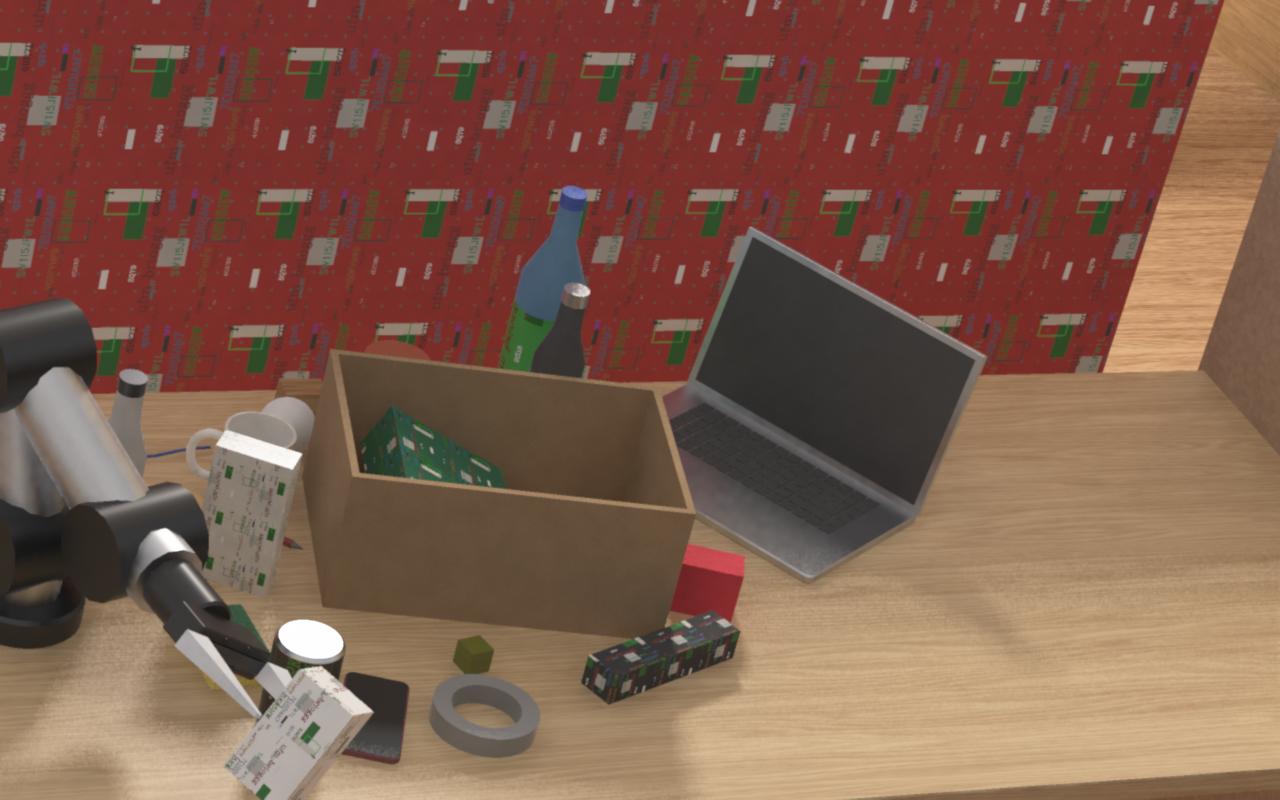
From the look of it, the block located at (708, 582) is 4.78 m from the camera.
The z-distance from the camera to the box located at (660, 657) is 4.65 m.
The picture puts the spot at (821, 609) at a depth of 4.88 m.
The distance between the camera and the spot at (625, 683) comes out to 4.62 m.
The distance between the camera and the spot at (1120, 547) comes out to 5.15 m.
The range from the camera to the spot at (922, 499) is 5.08 m.
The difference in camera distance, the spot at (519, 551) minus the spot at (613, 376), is -0.86 m.
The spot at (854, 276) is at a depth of 5.57 m.
